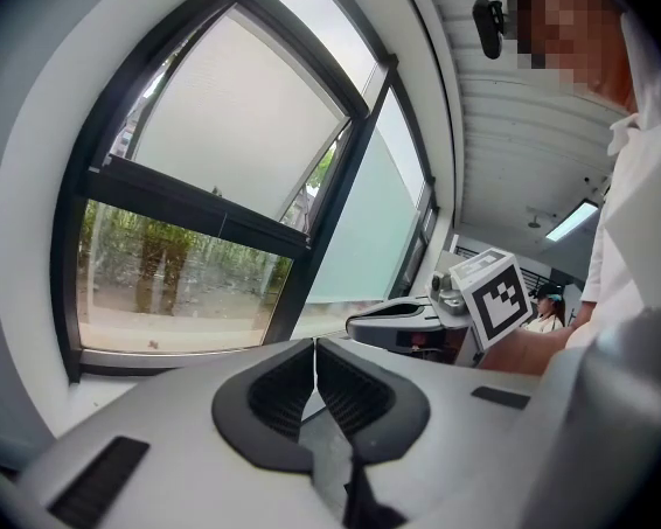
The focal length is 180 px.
Which of the two, the spot at pixel [188, 266] or the spot at pixel [152, 217], is further from the camera? The spot at pixel [188, 266]
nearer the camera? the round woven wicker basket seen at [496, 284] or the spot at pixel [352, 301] I can't spot any round woven wicker basket.
Depth to the pale roller covering seen at [235, 122], please. Round it. 0.56 m
